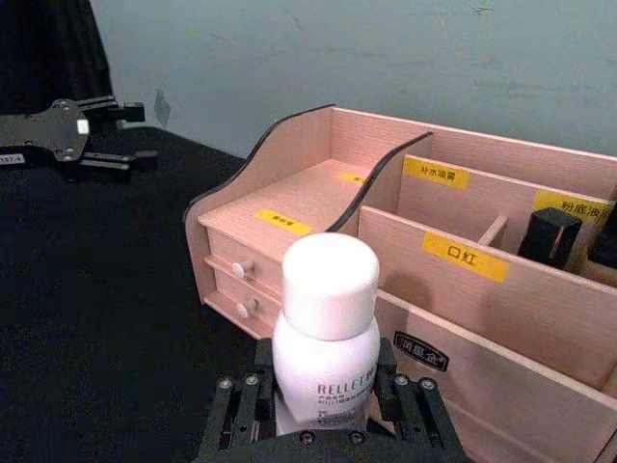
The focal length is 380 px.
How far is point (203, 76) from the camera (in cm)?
63.9
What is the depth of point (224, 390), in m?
0.133
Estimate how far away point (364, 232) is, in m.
0.265
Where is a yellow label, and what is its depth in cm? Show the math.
Location: (466, 256)
Edges: (424, 240), (507, 274)
Span in the image = √((507 − 424)² + (274 − 240)²) = 90 px
Actual span ≈ 4.9 cm
Depth = focal length × actual span ÷ span in the image = 380 × 4.9 ÷ 90 = 20.7 cm
